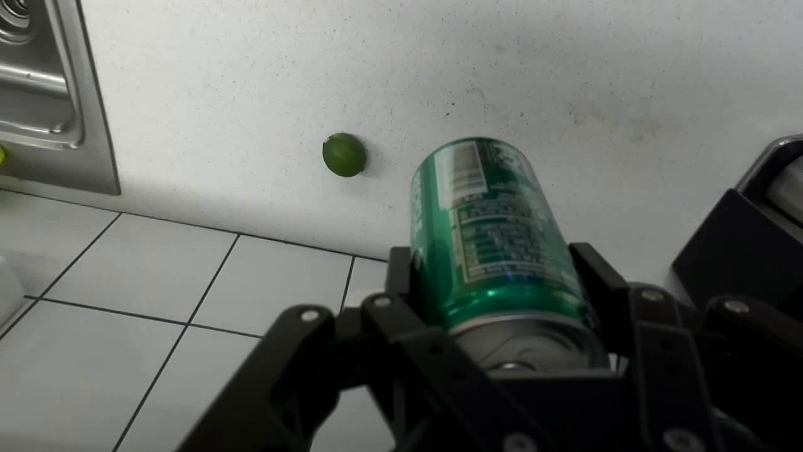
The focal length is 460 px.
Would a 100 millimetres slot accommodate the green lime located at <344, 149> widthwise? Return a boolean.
True
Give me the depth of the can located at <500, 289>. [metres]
0.124
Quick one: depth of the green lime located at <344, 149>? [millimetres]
639
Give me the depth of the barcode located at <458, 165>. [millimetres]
173
